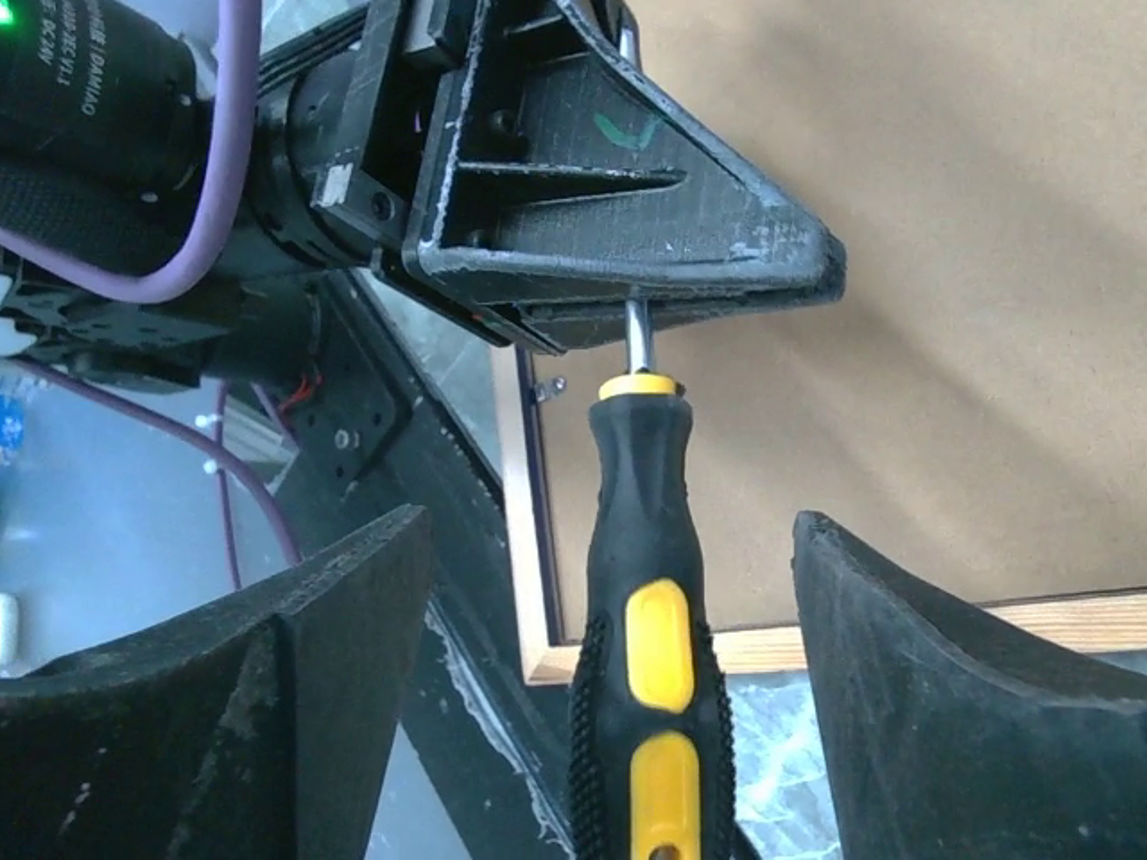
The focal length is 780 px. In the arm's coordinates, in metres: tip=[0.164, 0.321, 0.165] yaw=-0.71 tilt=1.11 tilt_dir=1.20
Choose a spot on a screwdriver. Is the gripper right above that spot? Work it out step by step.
Screwdriver: pixel (649, 774)
Going straight down, the gripper lands at: (609, 524)
Error right in the image ≈ 0.018 m
Error up in the image ≈ -0.040 m
Image right, in the arm's axes = (cos(yaw), sin(yaw)) = (cos(-0.71), sin(-0.71)) = (0.758, -0.652)
Image up, in the arm's axes = (-sin(yaw), cos(yaw)) = (0.652, 0.758)
Move = error right × image right + error up × image up = 0.018 × (0.758, -0.652) + (-0.040) × (0.652, 0.758) = (-0.012, -0.042) m
Target = tip + move = (0.164, 0.321) + (-0.012, -0.042) = (0.152, 0.279) m
Length of the move = √((-0.012)² + (-0.042)²) = 0.044 m
Lined up (within 0.02 m)? 0.044 ≥ 0.02, so no
